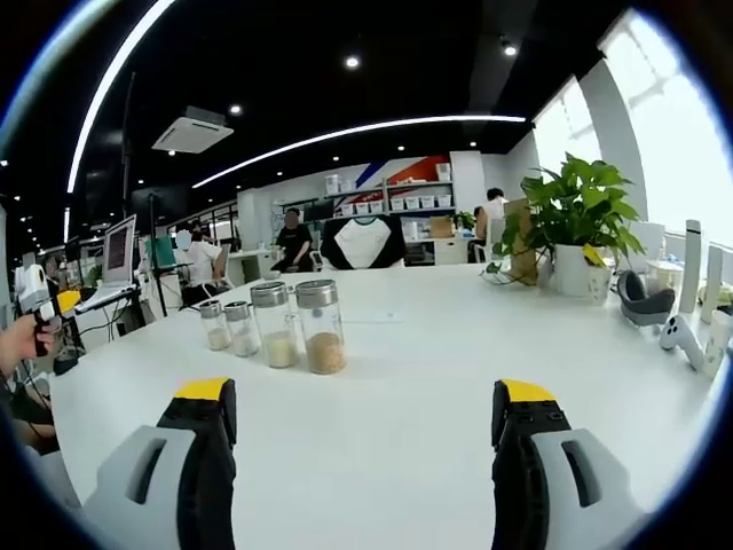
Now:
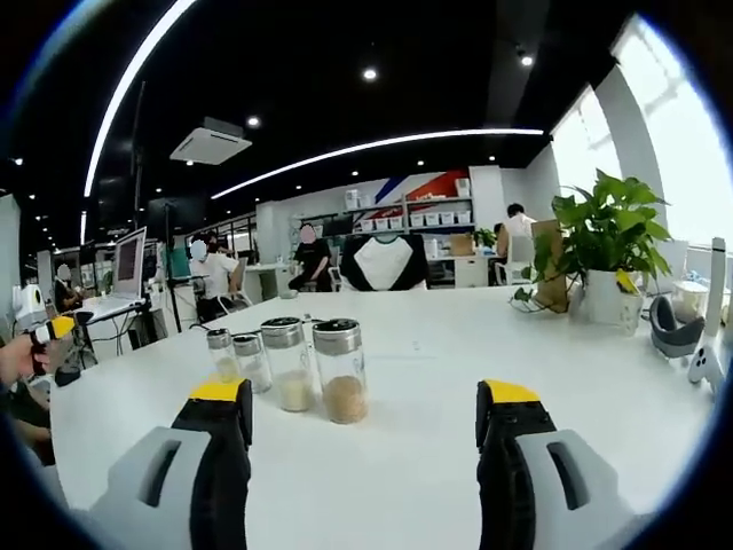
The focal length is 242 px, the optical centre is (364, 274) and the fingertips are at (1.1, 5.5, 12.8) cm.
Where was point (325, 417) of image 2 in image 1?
[307, 370]
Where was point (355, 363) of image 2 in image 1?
[333, 320]
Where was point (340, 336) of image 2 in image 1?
[319, 290]
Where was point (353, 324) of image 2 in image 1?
[330, 282]
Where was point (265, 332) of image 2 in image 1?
[254, 294]
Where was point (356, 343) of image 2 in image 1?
[333, 297]
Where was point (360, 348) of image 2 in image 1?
[336, 305]
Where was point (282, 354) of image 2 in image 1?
[269, 314]
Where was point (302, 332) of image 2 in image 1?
[287, 296]
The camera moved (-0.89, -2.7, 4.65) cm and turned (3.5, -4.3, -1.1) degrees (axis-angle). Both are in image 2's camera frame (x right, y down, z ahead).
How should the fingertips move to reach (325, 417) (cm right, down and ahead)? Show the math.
In image 1: (307, 370)
Lens distortion: too large to triangulate
Depth by eye ≈ 26.7 cm
Right of the camera ≈ -4.9 cm
Down from the camera ≈ 18.4 cm
Offset = (right, down, depth) − fingertips = (-4.9, 18.4, 26.7) − (1.1, 5.5, 12.8) = (-6.0, 12.9, 13.9) cm
Between the fingers? no
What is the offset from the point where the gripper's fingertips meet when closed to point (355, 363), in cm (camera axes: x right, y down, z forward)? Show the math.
In image 1: (333, 320)
Lens distortion: too large to triangulate
Depth by eye ≈ 25.1 cm
Right of the camera ≈ -0.9 cm
Down from the camera ≈ 9.8 cm
Offset = (right, down, depth) − fingertips = (-0.9, 9.8, 25.1) − (1.1, 5.5, 12.8) = (-2.0, 4.3, 12.3) cm
Between the fingers? no
